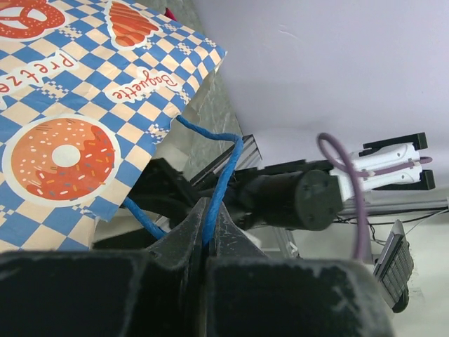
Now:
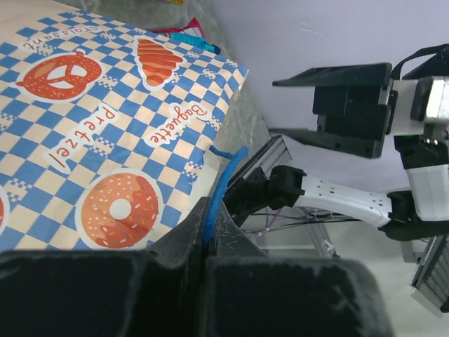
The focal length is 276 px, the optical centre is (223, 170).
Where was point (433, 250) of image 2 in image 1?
[389, 252]
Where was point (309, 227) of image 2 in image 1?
[275, 230]
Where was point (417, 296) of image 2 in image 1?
hidden
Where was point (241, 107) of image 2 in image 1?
[215, 102]
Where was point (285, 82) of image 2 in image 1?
moved
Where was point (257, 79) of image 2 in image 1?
[232, 77]
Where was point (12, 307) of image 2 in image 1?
on the gripper
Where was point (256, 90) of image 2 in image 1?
[231, 88]
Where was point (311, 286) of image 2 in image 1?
on the gripper
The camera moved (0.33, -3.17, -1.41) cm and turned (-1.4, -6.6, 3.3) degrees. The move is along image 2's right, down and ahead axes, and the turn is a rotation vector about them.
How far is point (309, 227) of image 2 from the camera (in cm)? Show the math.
In image 1: (275, 230)
Lens distortion: small
With the camera's turn undone = (275, 230) rotated by (1.4, 6.6, -3.3) degrees = (312, 221)
Shift in y = 221 - 227 = -6 px, too small to triangulate
Depth by eye ≈ 96.2 cm
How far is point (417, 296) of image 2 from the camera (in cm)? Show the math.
In image 1: hidden, so can't triangulate
Depth by eye ≈ 64.5 cm
